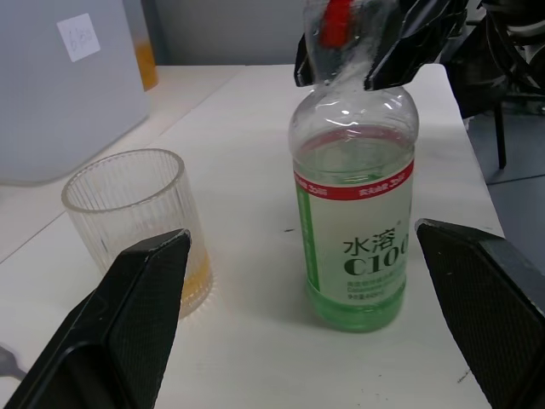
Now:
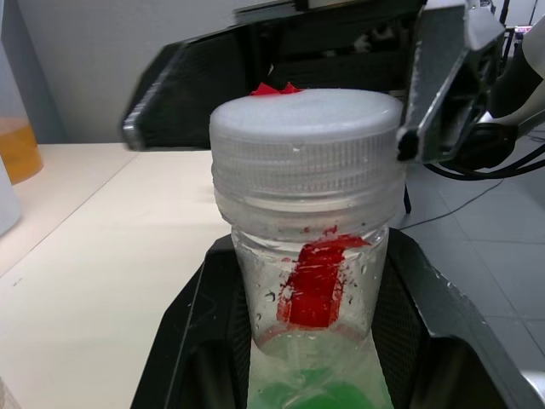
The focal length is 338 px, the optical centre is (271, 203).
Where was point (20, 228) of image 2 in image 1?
[148, 122]
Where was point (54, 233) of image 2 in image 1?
[174, 126]
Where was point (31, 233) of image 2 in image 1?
[157, 125]
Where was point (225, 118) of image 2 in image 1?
out of view
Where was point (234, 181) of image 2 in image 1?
out of view
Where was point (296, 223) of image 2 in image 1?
out of view
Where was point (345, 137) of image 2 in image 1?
out of view
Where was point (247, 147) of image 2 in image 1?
out of view
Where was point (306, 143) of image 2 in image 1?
out of view
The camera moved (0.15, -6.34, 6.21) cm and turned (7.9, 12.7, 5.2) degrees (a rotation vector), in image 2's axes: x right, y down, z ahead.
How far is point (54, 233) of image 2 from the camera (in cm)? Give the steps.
Match in image 1: (174, 126)
Lens distortion: small
Corrected for the turn = (174, 126) rotated by (-7.9, -12.7, -5.2) degrees = (84, 182)
Parallax in y = 182 - 233 = -51 px
Pixels from centre = 182 - 203 = -21 px
Depth = (focal length * move down - pixels from centre * move ahead) / parallax = (338 * (-6.34) - (-21) * 6.21) / (-51) = (-2142.92 - (-130.41)) / (-51) = -2012.51 / (-51) = 39.5 cm
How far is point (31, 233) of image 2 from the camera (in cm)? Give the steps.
Match in image 1: (157, 125)
Lens distortion: small
Corrected for the turn = (157, 125) rotated by (-7.9, -12.7, -5.2) degrees = (63, 182)
Parallax in y = 182 - 233 = -51 px
Pixels from centre = 182 - 203 = -21 px
Depth = (focal length * move down - pixels from centre * move ahead) / parallax = (338 * (-6.34) - (-21) * 6.21) / (-51) = (-2142.92 - (-130.41)) / (-51) = -2012.51 / (-51) = 39.5 cm
